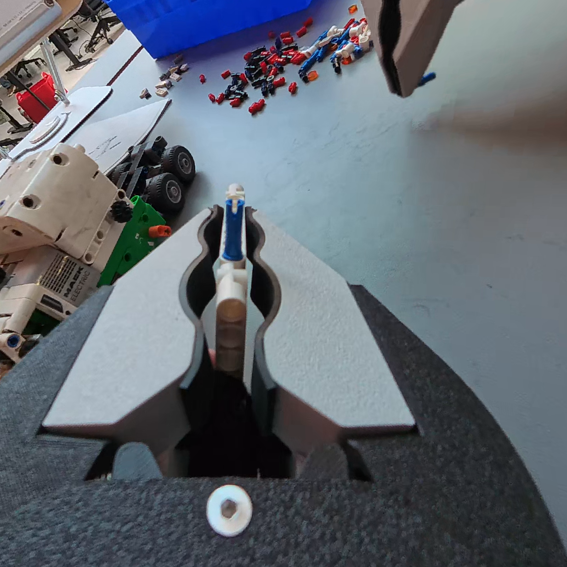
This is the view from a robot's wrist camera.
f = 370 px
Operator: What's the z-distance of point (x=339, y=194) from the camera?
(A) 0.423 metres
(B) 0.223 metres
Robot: (B)
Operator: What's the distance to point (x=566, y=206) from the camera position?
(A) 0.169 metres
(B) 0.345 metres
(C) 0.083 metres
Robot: (A)
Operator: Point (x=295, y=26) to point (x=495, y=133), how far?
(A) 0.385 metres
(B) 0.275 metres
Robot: (B)
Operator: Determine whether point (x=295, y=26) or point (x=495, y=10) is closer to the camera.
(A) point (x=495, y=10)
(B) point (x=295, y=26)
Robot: (A)
